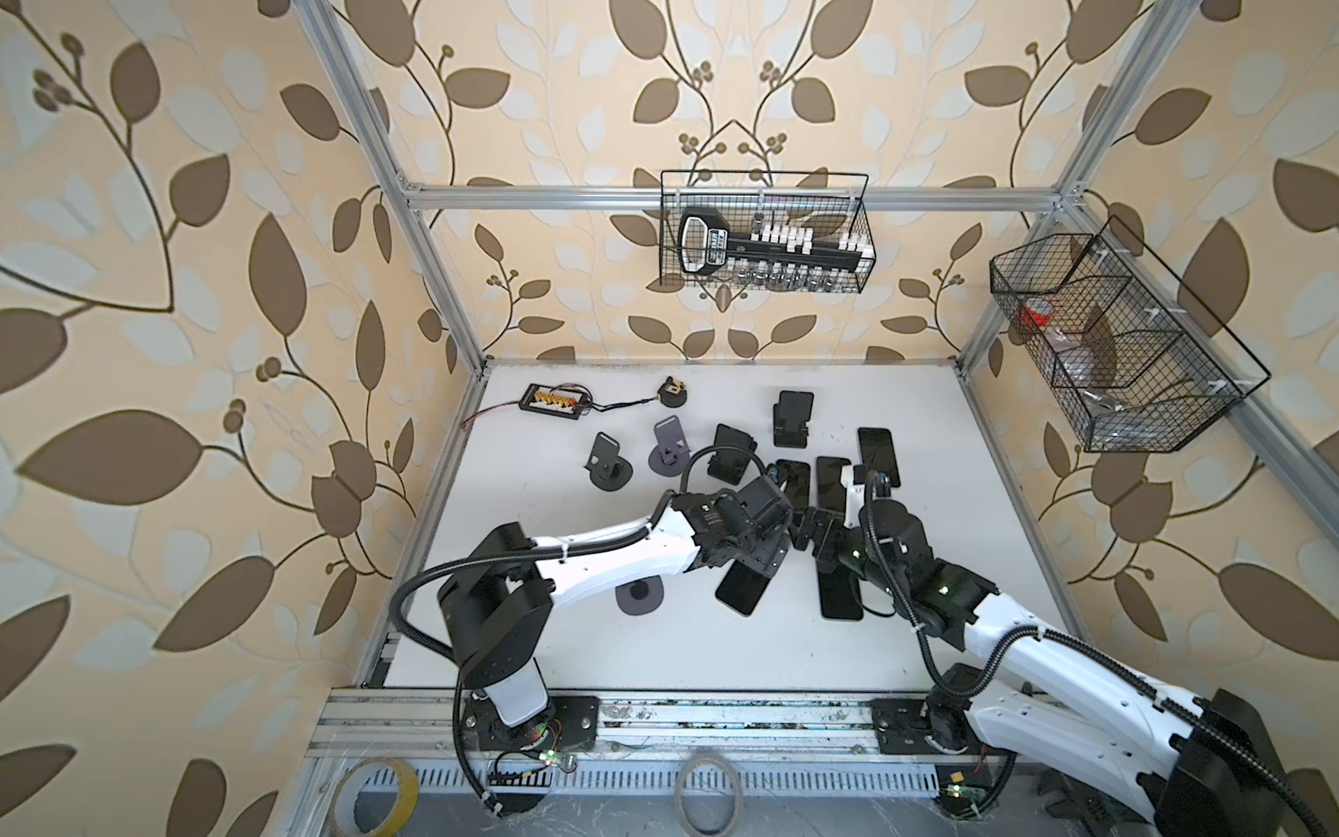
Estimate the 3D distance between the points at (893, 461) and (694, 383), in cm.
46.7
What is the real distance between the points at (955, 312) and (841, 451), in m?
0.417
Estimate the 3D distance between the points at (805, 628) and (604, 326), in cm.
76.3
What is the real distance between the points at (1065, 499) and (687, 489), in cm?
74.4
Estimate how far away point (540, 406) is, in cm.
112.9
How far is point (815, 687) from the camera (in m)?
0.786
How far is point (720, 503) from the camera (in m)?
0.645
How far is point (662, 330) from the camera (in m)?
1.197
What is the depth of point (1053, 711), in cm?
56.7
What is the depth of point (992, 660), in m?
0.511
